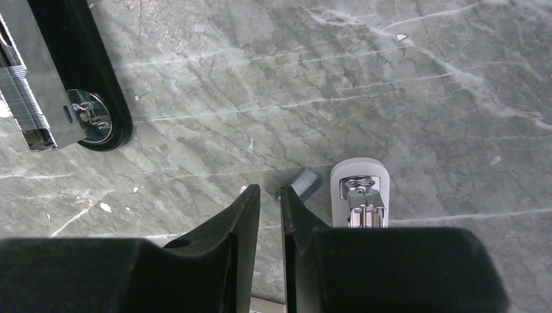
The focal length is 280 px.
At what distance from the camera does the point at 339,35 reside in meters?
0.123

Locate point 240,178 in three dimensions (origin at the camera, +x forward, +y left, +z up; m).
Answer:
(0.161, 0.023, -0.014)

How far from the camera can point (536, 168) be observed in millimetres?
139

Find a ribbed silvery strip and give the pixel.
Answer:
(23,91)

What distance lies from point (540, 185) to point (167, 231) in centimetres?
21.4

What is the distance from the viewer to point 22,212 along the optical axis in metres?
0.192

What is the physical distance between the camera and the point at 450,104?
13.0 centimetres

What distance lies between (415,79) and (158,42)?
120 millimetres

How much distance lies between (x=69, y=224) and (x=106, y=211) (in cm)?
3.5

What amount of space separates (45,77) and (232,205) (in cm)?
9.7

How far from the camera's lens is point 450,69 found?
0.124 meters

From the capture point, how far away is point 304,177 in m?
0.155

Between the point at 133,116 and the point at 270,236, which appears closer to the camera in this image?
the point at 133,116

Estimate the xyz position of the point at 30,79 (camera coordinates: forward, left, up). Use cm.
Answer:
(11.5, 10.3, 3.1)

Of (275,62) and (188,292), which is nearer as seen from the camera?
(188,292)

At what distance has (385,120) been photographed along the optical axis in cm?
13.7

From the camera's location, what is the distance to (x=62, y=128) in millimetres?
125

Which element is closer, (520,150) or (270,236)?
(520,150)
